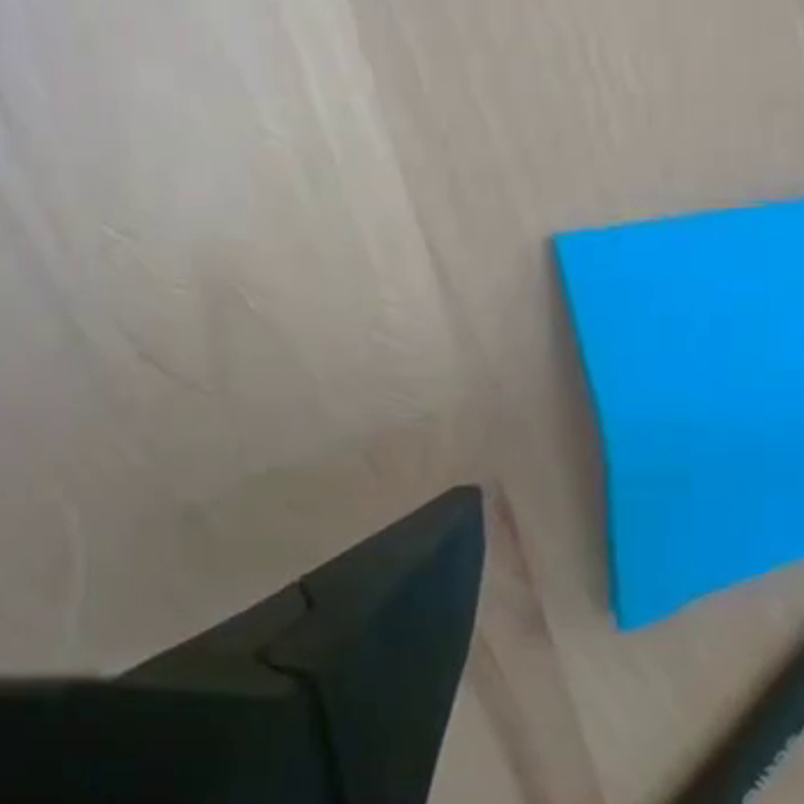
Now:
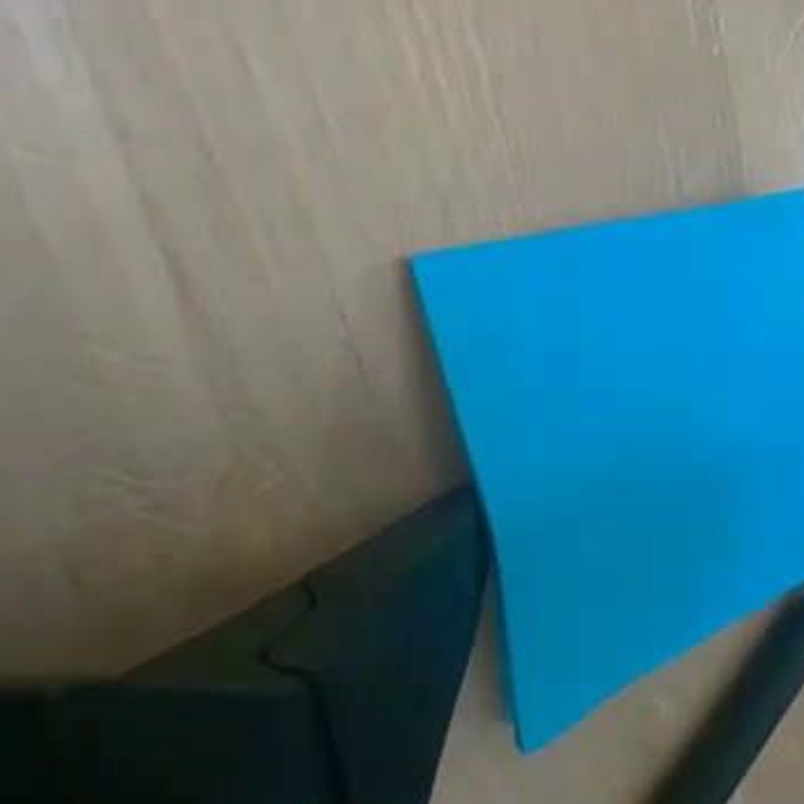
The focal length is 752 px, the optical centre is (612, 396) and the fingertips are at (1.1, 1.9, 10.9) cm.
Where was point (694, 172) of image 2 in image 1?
[798, 167]
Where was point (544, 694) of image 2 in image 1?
[645, 588]
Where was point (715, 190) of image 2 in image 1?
out of view
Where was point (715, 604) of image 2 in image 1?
[791, 536]
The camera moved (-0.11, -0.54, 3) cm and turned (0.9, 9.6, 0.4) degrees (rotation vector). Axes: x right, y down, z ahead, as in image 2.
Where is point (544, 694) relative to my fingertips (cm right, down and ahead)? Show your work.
Match in image 1: (645, 588)
Lens distortion: small
Corrected for the turn = (645, 588) rotated by (-0.9, -9.6, -0.4) degrees = (520, 602)
Disparity in y = 602 − 694 = -92 px
Pixels from centre = 602 − 396 = 206 px
Depth = (focal length × move down − pixels from centre × move ahead) ÷ disparity = (752 × (-0.54) − 206 × 3) ÷ (-92) = (-406.08 − 618) ÷ (-92) = -1024.08 ÷ (-92) = 11.1 cm
Right of the camera = (x − centre x) × depth ÷ focal length = (544 − 612) × 11.1 ÷ 752 = -1.0 cm
Down from the camera = (y − centre y) × depth ÷ focal length = (694 − 396) × 11.1 ÷ 752 = 4.4 cm
From the fingertips = (right, down, depth) − fingertips = (-1.0, 4.4, 11.1) − (1.1, 1.9, 10.9) = (-2.1, 2.5, 0.2) cm
If I closed now, would that point be between the fingertips? no
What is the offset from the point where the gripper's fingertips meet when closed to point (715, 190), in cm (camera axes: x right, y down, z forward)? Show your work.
Match in image 1: out of view, so can't triangulate
Depth by eye ≈ 13.0 cm
Right of the camera = (x − centre x) × depth ÷ focal length = (715 − 612) × 13.0 ÷ 752 = 1.8 cm
Down from the camera = (y − centre y) × depth ÷ focal length = (190 − 396) × 13.0 ÷ 752 = -3.6 cm
From the fingertips = (right, down, depth) − fingertips = (1.8, -3.6, 13.0) − (1.1, 1.9, 10.9) = (0.7, -5.5, 2.1) cm
If I closed now, would that point be between the fingertips? no
